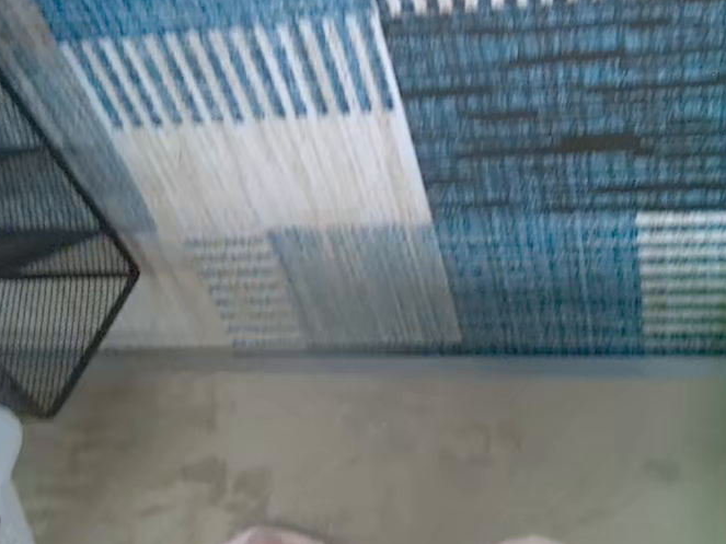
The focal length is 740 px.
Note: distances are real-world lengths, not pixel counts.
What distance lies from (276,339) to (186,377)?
71 mm

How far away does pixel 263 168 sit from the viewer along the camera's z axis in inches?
21.05

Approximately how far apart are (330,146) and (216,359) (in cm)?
22.8

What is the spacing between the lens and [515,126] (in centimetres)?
44.9

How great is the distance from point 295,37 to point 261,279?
205 mm

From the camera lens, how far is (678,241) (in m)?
0.464

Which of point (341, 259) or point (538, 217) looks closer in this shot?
point (538, 217)

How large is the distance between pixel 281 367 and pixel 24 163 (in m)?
0.225

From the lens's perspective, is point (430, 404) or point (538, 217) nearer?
point (538, 217)

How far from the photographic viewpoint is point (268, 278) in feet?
1.981

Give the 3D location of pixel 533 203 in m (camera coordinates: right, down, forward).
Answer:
(0.115, -0.043, 0.481)

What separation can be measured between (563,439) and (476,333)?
0.390 feet

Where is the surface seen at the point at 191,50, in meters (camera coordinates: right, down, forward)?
(-0.101, -0.130, 0.488)

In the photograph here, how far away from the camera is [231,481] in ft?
1.809

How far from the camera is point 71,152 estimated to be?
0.579 m

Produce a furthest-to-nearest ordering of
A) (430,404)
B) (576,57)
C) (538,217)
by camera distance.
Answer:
(430,404)
(538,217)
(576,57)

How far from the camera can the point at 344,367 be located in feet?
1.967

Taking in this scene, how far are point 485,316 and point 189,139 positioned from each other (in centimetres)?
23.9

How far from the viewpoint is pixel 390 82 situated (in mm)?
458

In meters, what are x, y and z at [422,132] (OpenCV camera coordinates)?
(0.041, -0.084, 0.475)

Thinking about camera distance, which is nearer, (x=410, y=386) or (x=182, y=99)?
(x=182, y=99)

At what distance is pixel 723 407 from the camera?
457mm

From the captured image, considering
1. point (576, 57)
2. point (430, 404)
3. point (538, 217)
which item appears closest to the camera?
point (576, 57)
